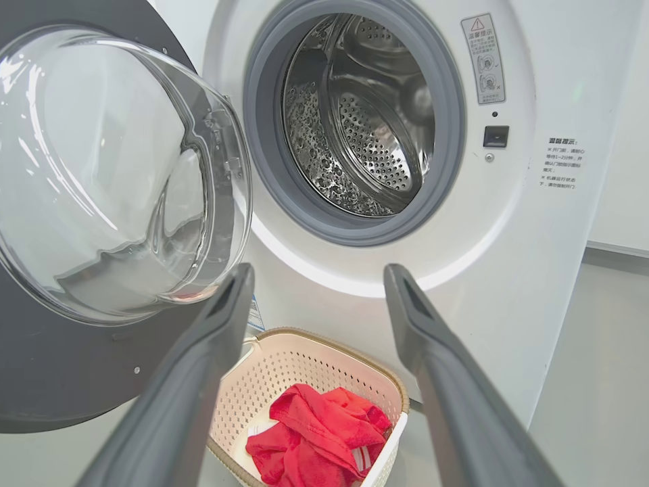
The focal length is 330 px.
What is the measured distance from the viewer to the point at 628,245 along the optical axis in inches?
34.82

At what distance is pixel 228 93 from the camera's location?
40.5 centimetres

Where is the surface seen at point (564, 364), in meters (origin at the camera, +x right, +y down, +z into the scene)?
(0.459, 0.233, 0.657)

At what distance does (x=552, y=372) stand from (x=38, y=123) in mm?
830

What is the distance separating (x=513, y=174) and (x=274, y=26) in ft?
0.942

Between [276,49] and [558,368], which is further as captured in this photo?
[558,368]

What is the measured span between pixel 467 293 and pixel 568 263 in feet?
0.371

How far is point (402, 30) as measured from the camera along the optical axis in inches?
12.76

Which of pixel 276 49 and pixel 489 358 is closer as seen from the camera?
pixel 276 49

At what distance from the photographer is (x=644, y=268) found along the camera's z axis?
2.924 ft

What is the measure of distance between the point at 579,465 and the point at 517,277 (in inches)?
13.67

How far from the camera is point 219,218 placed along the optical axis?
379 millimetres

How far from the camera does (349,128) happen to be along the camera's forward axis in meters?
0.580

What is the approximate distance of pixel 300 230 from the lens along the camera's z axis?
1.906 ft

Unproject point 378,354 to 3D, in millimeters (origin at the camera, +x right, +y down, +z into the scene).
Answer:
(91, 190, 583)

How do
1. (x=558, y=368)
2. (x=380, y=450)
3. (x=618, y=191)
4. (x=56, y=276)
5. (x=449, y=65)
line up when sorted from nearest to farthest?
1. (x=56, y=276)
2. (x=449, y=65)
3. (x=380, y=450)
4. (x=558, y=368)
5. (x=618, y=191)

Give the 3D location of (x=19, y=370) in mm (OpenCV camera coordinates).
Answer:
(-227, 95, 226)

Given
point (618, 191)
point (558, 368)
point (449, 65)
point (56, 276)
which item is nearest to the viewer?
point (56, 276)

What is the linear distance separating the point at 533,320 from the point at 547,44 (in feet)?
0.929

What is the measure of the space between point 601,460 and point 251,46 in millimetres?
740

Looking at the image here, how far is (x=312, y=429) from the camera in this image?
445 mm

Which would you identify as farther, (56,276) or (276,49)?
(276,49)

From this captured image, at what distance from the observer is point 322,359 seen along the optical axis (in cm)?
59.6
